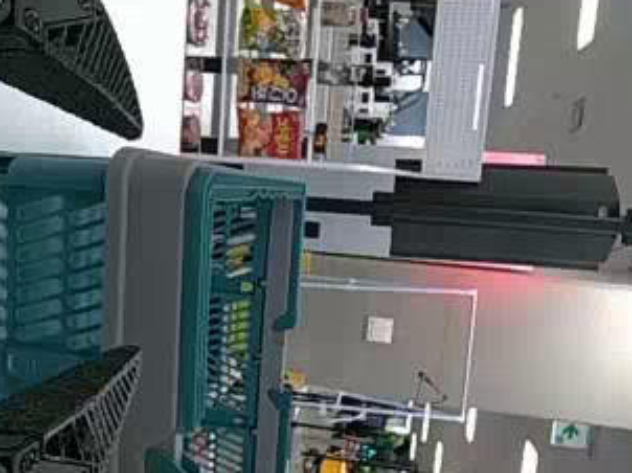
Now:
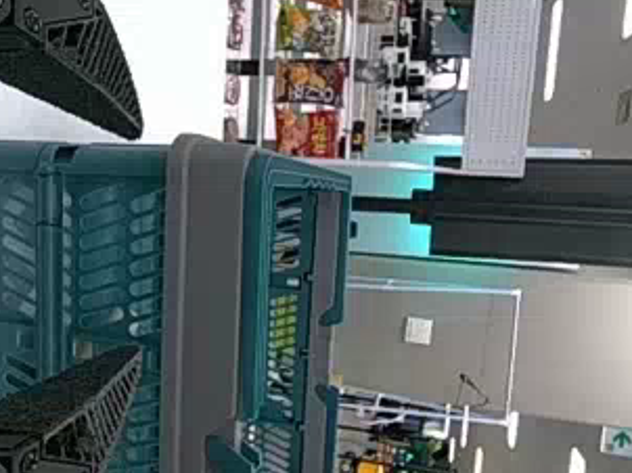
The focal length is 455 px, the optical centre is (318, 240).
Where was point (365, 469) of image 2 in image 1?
[328, 466]
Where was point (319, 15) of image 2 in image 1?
[283, 16]
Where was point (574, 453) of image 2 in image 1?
[527, 445]
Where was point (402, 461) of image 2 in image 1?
[365, 457]
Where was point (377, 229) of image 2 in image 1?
[340, 229]
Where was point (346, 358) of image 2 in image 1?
[311, 357]
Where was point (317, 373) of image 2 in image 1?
[269, 378]
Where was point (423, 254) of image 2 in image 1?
[384, 254]
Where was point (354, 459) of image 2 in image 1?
[318, 456]
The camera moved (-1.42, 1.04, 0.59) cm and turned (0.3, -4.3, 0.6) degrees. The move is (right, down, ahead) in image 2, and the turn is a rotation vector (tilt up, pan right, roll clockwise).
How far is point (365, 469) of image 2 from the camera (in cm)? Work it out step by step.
Match in image 1: (328, 466)
Lens distortion: small
Without the rotation = (328, 466) rotated by (-0.3, 4.3, -0.6) degrees = (365, 470)
Parallax in y = 470 - 469 = 1 px, too small to triangulate
Depth ~ 390.6 cm
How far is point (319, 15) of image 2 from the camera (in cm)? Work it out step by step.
Match in image 1: (283, 16)
Lens distortion: small
Without the rotation = (283, 16) rotated by (-0.3, 4.3, -0.6) degrees = (315, 20)
Parallax in y = 20 - 15 = 5 px, too small to triangulate
Depth ~ 146.8 cm
